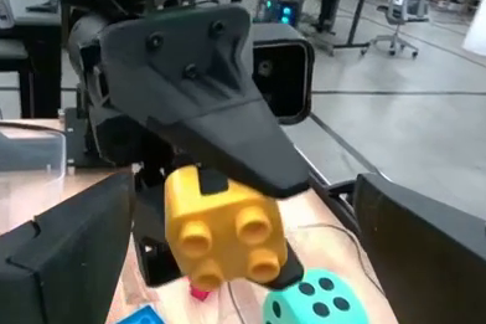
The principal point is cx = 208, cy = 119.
Along the camera's axes (x forward, y left, z up), how many cm is the turquoise die from the gripper's fingertips in x, in y, and in z? Make each value positive if it lies on that axis's positive side of the fingertips.
Answer: (28.6, -9.7, -16.6)
